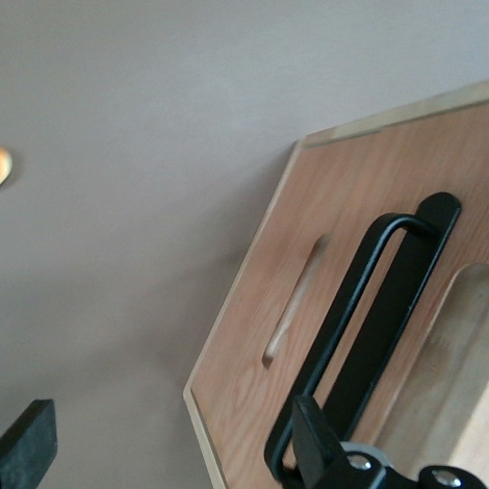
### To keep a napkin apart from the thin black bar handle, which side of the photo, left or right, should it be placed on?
Left.

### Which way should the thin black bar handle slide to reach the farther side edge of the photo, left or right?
Left.

